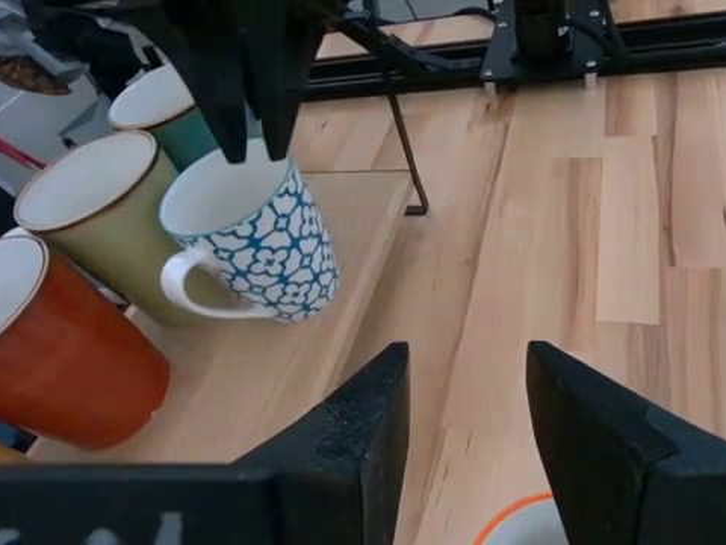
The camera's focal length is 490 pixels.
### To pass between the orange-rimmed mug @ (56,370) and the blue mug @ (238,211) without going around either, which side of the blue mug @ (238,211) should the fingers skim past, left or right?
Left

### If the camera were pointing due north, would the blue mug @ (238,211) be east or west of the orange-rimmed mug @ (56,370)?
East

